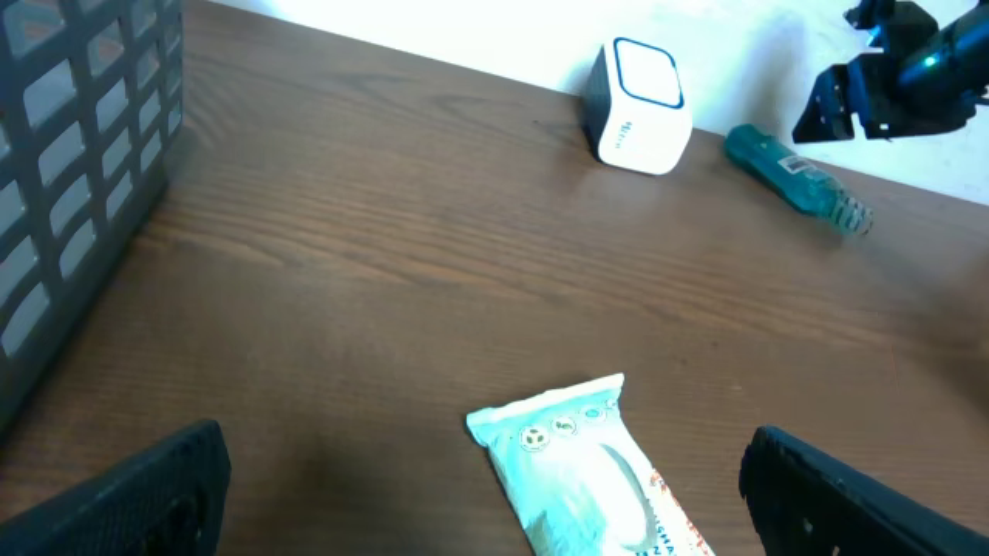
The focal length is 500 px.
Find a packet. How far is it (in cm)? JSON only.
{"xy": [595, 504], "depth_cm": 20.5}
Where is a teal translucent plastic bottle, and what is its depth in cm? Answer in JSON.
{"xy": [808, 187], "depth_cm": 53.7}
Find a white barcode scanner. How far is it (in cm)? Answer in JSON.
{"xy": [637, 113], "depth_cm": 45.6}
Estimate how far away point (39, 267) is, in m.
0.172
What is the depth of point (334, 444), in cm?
22.4
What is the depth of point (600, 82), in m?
0.503
